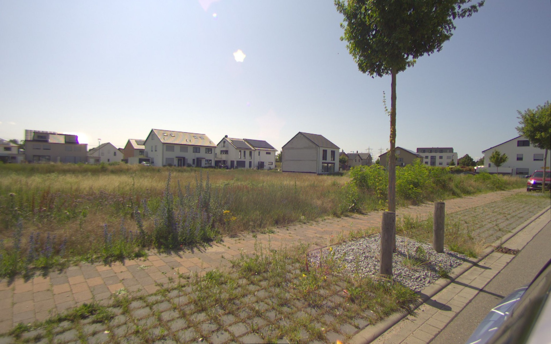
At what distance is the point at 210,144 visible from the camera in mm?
72907

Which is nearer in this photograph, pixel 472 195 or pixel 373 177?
pixel 373 177

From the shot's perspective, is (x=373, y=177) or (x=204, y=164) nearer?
(x=373, y=177)

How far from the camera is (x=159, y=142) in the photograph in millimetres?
66918

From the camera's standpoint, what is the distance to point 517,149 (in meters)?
59.7

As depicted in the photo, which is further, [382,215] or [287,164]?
[287,164]

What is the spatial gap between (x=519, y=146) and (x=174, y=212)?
76296 mm

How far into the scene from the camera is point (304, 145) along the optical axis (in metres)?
67.6

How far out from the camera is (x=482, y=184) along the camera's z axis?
20945 mm

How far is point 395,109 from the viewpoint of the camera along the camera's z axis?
4783 mm

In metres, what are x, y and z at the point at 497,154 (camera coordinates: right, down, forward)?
(40.81, -2.53, 51.51)

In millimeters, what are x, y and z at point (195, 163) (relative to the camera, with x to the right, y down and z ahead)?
(-19095, -1217, 71412)

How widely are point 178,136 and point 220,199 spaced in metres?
69.7

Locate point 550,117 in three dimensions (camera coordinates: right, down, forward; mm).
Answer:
(16809, -2949, 17166)

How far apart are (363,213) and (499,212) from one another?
5243 millimetres

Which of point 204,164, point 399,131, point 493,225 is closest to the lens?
point 399,131

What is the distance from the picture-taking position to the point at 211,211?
21.0ft

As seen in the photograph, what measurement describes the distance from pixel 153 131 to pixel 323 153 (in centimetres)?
4190

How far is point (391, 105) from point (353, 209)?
4.74 m

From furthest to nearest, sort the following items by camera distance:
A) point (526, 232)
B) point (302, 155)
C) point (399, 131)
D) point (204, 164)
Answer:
point (204, 164) > point (302, 155) > point (526, 232) > point (399, 131)

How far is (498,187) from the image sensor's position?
68.6ft

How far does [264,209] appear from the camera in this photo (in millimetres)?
6977

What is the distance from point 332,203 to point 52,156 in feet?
313
